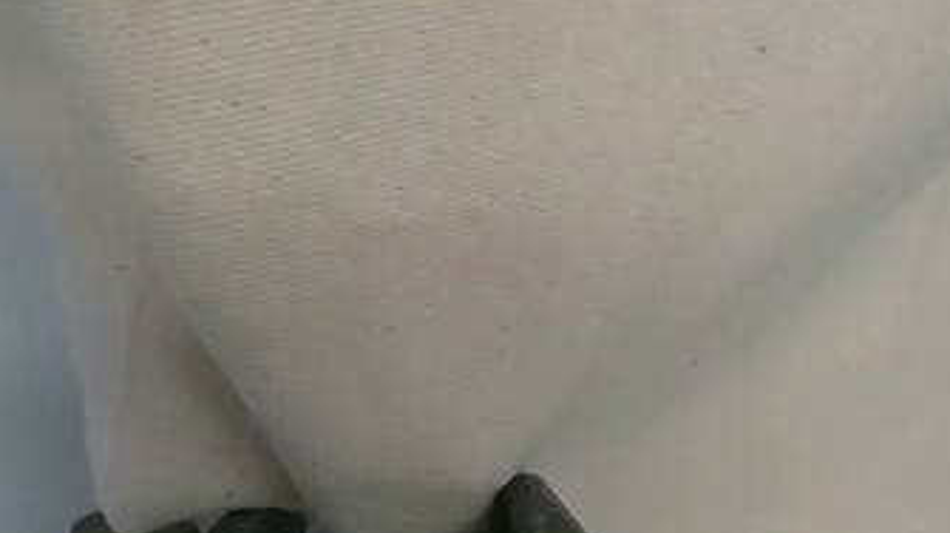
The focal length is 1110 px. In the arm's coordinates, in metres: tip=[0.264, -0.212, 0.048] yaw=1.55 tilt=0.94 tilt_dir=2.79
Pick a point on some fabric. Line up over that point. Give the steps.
Fabric: at (628, 63)
Where the gripper would land: (399, 492)
Error right in the image ≈ 0.031 m
Error up in the image ≈ 0.060 m
Image right, in the arm's axes = (cos(yaw), sin(yaw)) = (cos(1.55), sin(1.55)) = (0.021, 1.000)
Image up, in the arm's axes = (-sin(yaw), cos(yaw)) = (-1.000, 0.021)
Move = error right · image right + error up · image up = 0.031 · (0.021, 1.000) + 0.060 · (-1.000, 0.021) = (-0.059, 0.032) m
Target = tip + move = (0.264, -0.212) + (-0.059, 0.032) = (0.205, -0.180) m
Distance to move = √((-0.059)² + 0.032²) = 0.067 m
Lined up to begin with (within 0.02 m)? 0.067 ≥ 0.02, so no
